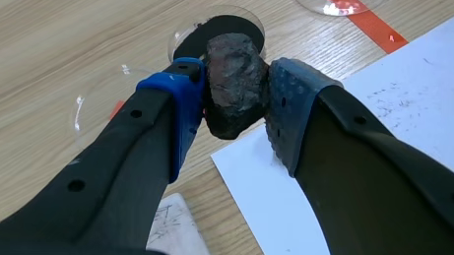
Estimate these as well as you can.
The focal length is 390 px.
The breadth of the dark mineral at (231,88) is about 0.8 inches.
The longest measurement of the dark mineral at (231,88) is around 1.4 inches.
